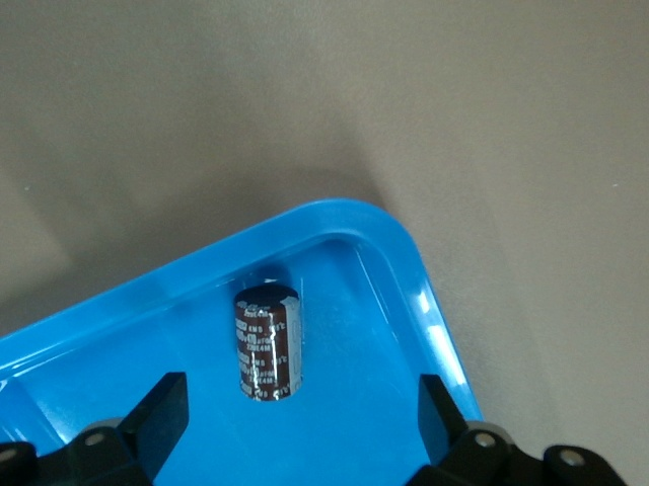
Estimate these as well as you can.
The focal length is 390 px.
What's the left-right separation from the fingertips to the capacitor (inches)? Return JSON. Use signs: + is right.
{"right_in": -0.6}
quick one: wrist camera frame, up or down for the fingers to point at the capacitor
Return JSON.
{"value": "up"}
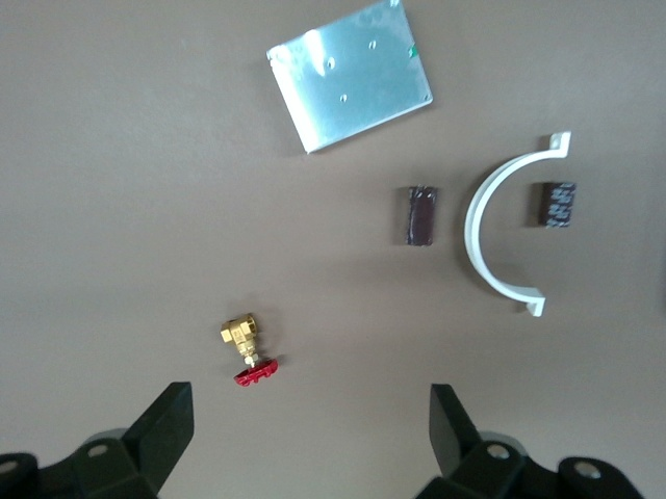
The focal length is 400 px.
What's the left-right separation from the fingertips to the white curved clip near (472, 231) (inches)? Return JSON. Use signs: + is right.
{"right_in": 6.1}
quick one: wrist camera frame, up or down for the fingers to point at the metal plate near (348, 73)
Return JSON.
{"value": "up"}
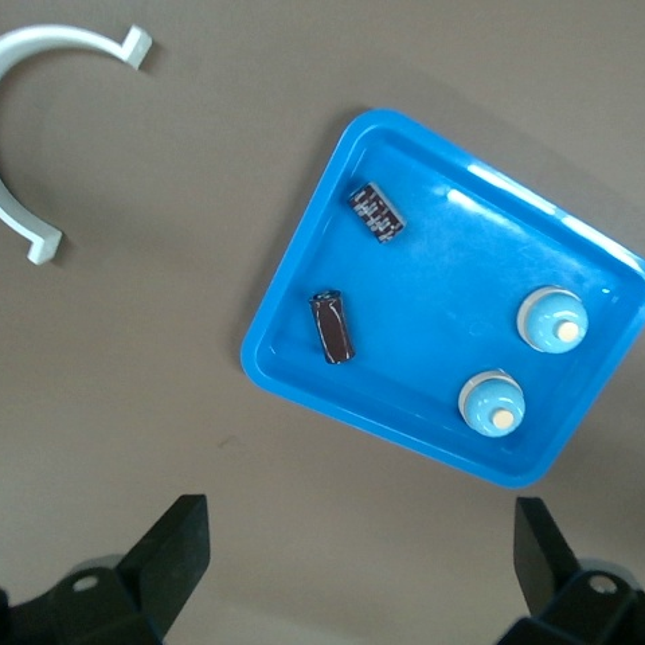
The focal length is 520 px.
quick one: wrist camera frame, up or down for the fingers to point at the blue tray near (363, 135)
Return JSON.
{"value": "up"}
